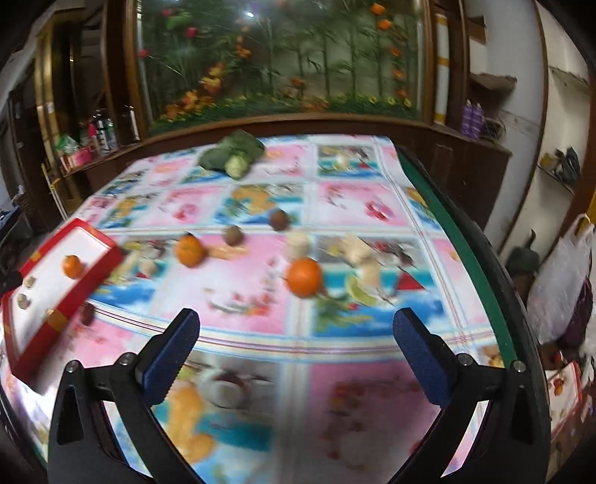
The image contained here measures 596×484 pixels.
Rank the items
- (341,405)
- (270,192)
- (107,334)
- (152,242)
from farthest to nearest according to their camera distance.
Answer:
1. (270,192)
2. (152,242)
3. (107,334)
4. (341,405)

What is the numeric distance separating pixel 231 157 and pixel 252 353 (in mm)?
347

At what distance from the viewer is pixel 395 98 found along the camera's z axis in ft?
3.277

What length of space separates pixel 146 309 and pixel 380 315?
22.1cm

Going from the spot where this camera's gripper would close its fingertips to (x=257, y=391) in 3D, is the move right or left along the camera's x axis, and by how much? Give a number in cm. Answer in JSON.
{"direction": "left", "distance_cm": 2.7}

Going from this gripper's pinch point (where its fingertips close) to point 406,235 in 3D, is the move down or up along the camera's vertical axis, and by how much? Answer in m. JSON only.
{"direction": "up", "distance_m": 0.048}

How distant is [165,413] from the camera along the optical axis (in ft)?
0.375

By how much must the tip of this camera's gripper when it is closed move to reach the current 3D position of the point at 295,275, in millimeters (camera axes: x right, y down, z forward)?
(-1, -12, 56)

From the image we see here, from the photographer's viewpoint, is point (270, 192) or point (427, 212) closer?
point (427, 212)

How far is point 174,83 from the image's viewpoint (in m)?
1.003

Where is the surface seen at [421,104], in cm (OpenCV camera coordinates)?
(71.1, -79.9, 97.0)

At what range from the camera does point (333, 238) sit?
259 millimetres

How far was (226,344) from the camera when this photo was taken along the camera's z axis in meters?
0.165

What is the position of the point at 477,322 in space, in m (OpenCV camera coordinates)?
(0.169, 0.071, 0.154)

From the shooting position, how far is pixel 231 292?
0.675 ft

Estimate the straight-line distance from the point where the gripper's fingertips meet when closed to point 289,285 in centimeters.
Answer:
6.0

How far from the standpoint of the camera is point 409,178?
1.278ft

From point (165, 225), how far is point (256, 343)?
238 mm

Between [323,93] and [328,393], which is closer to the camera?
[328,393]

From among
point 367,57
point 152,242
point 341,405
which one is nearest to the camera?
point 341,405

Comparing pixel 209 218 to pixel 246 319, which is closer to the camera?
pixel 246 319

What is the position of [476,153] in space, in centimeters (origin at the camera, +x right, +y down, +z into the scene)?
(100.7, -50.8, 89.8)

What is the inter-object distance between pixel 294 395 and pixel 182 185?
1.391ft

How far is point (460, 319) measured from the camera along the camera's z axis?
16.1 cm

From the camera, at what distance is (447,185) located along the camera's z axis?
109.8cm

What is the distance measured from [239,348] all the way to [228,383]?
0.031m

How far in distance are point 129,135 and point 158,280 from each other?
1.651 m
